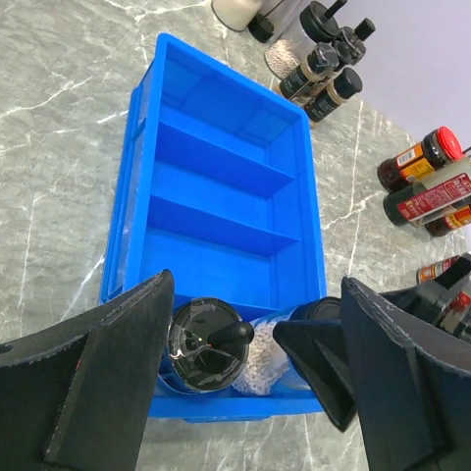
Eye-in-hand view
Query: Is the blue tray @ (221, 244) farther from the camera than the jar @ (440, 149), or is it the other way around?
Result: The jar.
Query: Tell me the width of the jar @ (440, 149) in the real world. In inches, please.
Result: About 2.2 in.
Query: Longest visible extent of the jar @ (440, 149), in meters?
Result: About 0.143 m.
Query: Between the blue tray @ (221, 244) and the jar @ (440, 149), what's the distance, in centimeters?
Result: About 42.3 cm.
